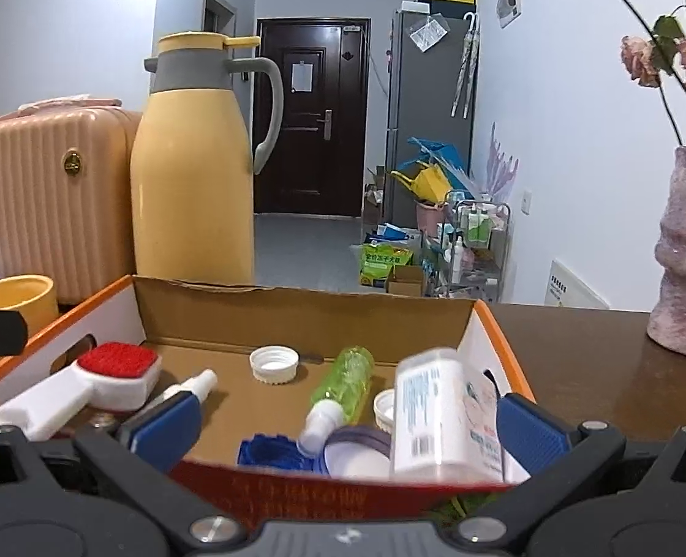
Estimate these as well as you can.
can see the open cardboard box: Yes
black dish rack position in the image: Not found
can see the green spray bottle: Yes
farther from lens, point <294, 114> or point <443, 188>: Point <294, 114>
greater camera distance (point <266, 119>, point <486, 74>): Point <266, 119>
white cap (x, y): <274, 365>
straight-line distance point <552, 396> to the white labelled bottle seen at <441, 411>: 21.1 cm
